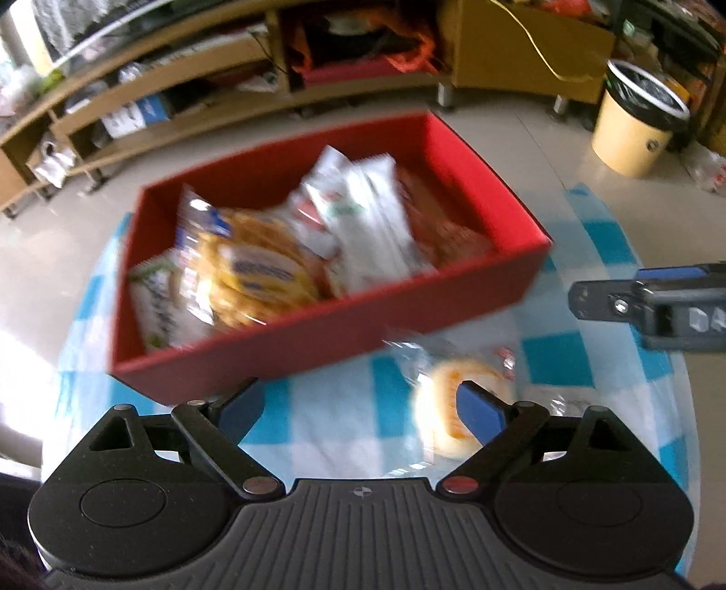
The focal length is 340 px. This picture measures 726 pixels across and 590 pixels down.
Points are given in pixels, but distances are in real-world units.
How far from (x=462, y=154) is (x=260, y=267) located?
18.1cm

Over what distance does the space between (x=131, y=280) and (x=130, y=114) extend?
843mm

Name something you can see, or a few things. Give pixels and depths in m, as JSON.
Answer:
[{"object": "blue-and-white checked tablecloth", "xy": [327, 422], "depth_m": 0.204}]

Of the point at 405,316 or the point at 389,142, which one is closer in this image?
the point at 405,316

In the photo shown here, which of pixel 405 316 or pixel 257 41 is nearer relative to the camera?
pixel 405 316

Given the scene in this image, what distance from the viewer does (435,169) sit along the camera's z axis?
0.984 feet

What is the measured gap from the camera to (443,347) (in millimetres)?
224

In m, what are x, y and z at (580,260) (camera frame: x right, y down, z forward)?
(0.191, -0.041, 0.251)

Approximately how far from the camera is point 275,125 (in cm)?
81.1

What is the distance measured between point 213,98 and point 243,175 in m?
0.70

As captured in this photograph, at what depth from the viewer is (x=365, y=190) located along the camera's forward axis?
244 mm

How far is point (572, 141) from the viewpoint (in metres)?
0.73

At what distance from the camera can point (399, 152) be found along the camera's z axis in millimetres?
298

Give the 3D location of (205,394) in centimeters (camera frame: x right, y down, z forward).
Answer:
(-10.5, 5.9, 20.5)

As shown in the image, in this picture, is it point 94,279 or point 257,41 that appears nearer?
point 94,279

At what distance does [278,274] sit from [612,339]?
0.25 m

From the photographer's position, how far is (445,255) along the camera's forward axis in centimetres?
23.9

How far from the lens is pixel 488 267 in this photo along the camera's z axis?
17.8cm
